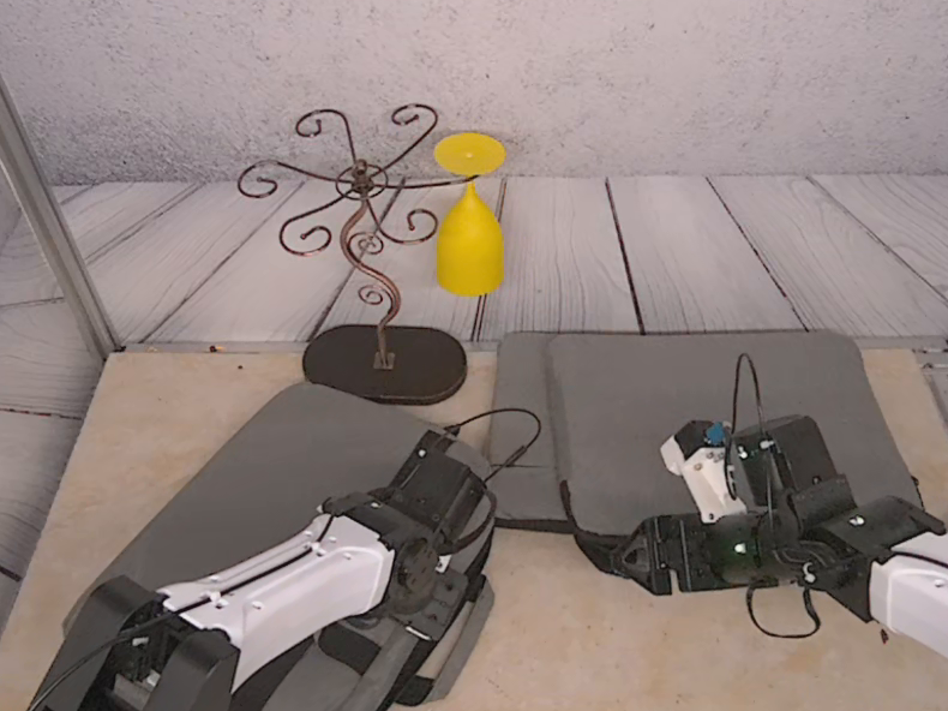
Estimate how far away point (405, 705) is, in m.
0.90
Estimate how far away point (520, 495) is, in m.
1.04
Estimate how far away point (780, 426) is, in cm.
68.3
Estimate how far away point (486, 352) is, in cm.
123.3
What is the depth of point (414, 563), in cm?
67.3
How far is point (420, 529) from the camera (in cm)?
68.5
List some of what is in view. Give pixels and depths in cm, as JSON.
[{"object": "copper wire stand dark base", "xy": [381, 363], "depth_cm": 119.1}]
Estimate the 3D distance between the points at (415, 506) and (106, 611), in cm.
28.9
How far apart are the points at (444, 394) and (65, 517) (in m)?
0.48
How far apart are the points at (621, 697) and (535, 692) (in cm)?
8.6
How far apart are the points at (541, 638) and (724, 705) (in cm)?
19.5
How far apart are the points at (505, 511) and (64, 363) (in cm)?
61.6
